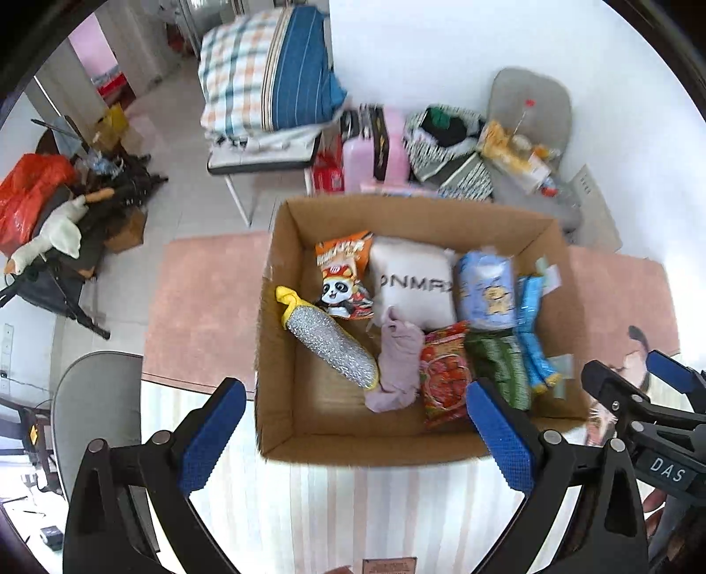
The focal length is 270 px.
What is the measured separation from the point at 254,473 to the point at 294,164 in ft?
2.849

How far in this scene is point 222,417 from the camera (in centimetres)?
8.7

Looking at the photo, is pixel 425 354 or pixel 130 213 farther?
pixel 130 213

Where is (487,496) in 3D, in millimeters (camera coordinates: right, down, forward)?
(171, 254, 254)

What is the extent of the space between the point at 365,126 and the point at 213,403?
2.939 ft

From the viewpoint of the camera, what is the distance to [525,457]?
0.061 metres

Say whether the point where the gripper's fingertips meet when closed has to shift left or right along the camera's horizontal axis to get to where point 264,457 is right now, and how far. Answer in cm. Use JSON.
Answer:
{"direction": "left", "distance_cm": 7.3}

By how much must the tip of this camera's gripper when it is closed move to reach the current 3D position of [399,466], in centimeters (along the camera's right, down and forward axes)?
(3.3, 9.0, 4.5)

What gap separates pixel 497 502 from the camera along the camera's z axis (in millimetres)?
248

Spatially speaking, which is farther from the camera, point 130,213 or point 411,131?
point 130,213

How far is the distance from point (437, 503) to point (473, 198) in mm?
859

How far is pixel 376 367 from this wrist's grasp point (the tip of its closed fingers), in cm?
14.8

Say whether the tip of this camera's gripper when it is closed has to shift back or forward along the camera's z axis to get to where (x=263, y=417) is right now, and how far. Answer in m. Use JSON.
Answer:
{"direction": "forward", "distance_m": 0.067}

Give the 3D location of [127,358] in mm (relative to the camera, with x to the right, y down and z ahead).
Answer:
(-356, 90, 303)

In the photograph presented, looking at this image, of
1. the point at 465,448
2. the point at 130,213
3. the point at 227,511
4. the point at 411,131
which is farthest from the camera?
the point at 130,213

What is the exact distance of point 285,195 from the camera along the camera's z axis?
1263mm

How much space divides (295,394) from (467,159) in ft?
2.971

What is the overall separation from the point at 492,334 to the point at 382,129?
747mm

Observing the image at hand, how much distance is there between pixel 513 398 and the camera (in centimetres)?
24.3

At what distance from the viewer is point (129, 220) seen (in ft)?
3.653

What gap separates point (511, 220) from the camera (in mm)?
276

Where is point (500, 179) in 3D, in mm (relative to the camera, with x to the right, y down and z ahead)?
(491, -412, 761)

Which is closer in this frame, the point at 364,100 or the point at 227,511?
the point at 227,511

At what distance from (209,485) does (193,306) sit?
250 millimetres

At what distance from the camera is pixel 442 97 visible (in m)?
0.752

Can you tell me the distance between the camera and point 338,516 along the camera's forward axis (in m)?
0.252

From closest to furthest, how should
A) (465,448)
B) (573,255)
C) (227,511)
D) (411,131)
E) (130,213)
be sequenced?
(465,448) < (227,511) < (573,255) < (411,131) < (130,213)
